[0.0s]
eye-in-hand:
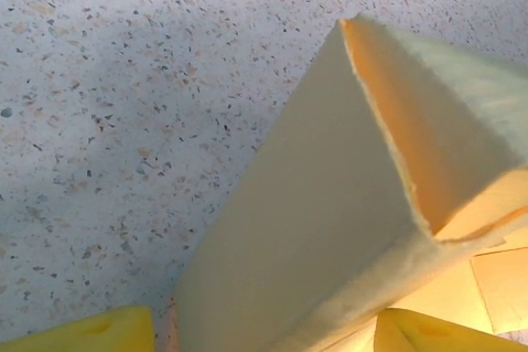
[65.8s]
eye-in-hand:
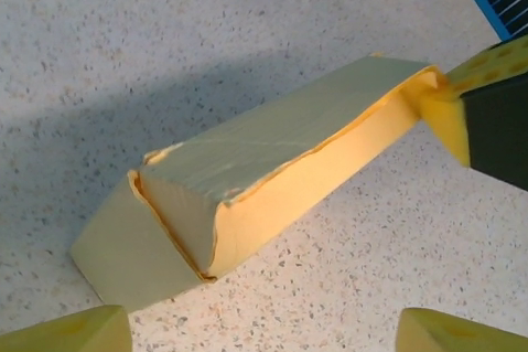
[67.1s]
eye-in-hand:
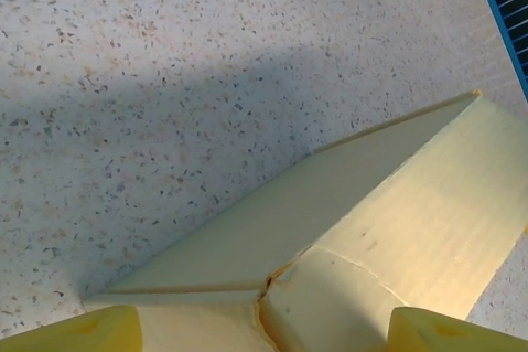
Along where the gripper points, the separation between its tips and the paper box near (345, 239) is 20mm.
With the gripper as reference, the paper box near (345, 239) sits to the right.
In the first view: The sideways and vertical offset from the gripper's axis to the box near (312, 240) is 9mm right and 27mm up.
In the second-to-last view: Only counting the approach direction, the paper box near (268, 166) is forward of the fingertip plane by 41mm.
